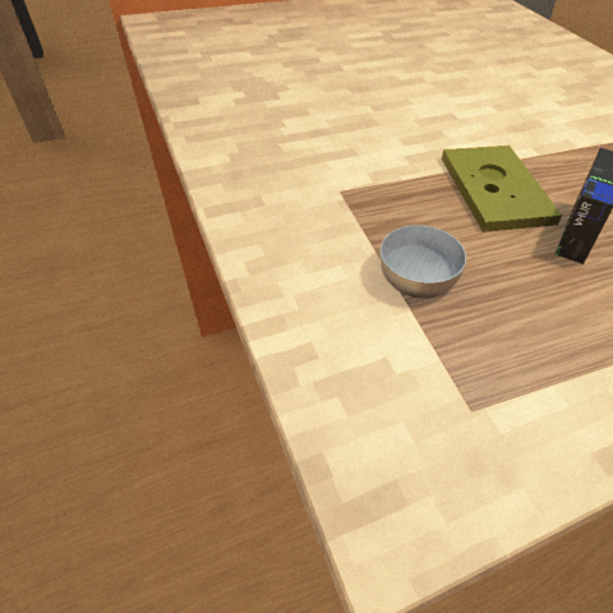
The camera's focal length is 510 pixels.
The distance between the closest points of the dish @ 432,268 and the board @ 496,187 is 2 inches.
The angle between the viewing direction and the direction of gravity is 42°.
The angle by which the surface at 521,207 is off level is 0°.
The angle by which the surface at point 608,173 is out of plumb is 90°.
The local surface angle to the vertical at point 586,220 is 0°.
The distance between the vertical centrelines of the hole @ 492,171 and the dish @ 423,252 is 7 inches.
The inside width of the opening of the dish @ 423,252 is 3 inches.
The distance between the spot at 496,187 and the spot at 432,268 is 6 inches.
